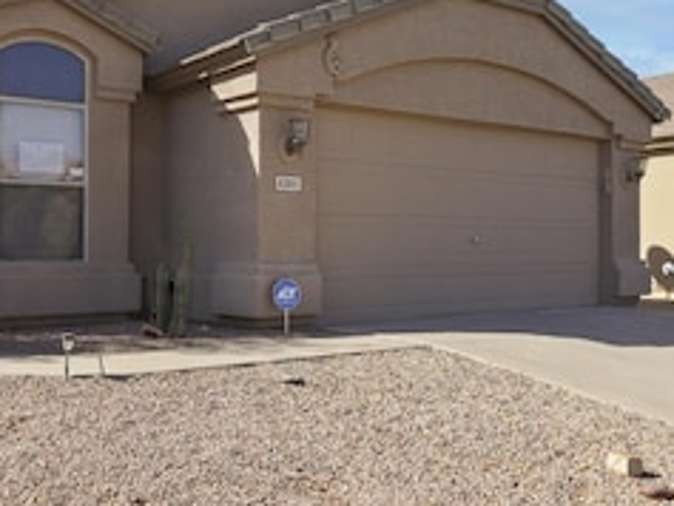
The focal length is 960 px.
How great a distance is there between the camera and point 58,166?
1059 centimetres

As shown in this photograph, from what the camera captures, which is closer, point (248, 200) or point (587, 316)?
point (248, 200)

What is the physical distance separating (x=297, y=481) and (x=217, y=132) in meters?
6.33

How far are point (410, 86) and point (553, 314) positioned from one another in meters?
3.51

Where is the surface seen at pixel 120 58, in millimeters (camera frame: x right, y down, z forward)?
(-2523, -2269, 10933)

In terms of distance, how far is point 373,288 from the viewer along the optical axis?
11535 millimetres

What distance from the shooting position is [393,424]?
6398 millimetres

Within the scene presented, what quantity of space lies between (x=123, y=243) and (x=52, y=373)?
13.2 ft

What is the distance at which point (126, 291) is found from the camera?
11047mm

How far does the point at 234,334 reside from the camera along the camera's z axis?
10074mm

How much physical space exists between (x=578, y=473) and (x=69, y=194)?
6.96 m

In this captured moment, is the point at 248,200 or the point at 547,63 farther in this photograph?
the point at 547,63

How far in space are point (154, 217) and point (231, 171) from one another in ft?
5.77

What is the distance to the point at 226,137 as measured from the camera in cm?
1075

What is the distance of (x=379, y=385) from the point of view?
7445 millimetres

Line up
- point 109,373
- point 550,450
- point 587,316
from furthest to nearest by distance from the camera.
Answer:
point 587,316 > point 109,373 > point 550,450

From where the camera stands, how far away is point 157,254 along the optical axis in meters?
11.8

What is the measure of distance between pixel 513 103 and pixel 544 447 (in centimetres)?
753

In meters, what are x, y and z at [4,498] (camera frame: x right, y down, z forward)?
(-1.74, 1.28, 4.92)

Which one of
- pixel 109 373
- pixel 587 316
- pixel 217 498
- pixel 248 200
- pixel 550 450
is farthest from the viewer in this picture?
pixel 587 316

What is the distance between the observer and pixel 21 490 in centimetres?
500

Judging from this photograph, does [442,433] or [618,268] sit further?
[618,268]

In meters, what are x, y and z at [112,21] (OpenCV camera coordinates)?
(-2.57, -2.65, 10.71)
